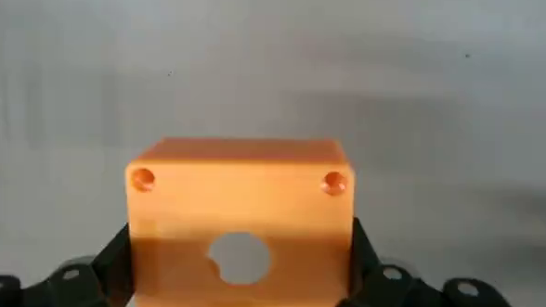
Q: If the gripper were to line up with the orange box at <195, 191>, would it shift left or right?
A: left
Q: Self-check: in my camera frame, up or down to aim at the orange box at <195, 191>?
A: up
